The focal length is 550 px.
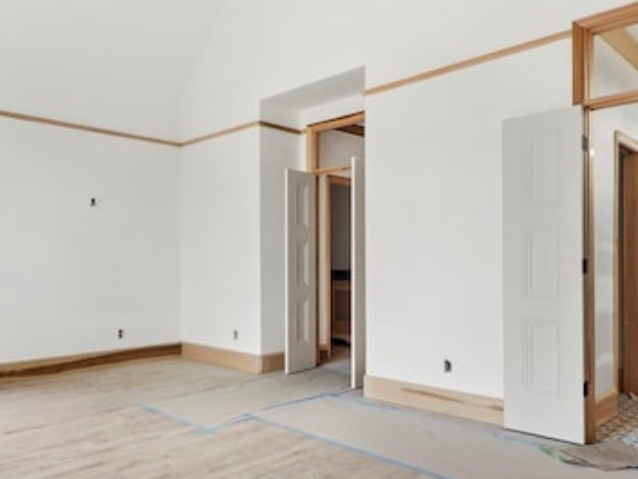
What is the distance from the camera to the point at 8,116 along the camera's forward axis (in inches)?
205

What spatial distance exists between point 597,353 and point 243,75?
4267 mm

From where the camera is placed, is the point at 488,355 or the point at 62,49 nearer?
the point at 488,355

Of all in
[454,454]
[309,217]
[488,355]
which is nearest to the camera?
[454,454]

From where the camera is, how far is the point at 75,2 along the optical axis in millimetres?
5219

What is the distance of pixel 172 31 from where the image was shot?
6071 millimetres

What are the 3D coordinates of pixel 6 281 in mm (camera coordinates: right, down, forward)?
(-3103, 407, 5094)

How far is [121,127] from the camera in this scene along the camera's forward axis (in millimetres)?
6170

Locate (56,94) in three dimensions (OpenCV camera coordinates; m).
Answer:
(-2.75, -1.51, 5.57)

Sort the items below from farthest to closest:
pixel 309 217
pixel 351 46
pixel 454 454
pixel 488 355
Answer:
pixel 309 217 → pixel 351 46 → pixel 488 355 → pixel 454 454

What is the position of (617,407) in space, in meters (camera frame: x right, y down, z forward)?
(2.29, 1.33, 4.58)

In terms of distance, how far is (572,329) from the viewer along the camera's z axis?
371cm

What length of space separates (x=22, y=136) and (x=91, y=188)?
34.4 inches

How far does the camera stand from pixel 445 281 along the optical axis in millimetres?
4419

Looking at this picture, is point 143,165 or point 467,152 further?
point 143,165

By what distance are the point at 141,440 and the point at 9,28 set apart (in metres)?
4.03

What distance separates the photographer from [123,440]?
11.1 ft

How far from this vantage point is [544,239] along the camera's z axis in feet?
12.7

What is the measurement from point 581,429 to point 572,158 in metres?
1.71

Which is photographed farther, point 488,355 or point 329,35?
point 329,35

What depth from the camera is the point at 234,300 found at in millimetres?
6075

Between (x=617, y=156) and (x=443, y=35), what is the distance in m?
1.61

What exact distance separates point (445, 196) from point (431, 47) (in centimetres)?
117
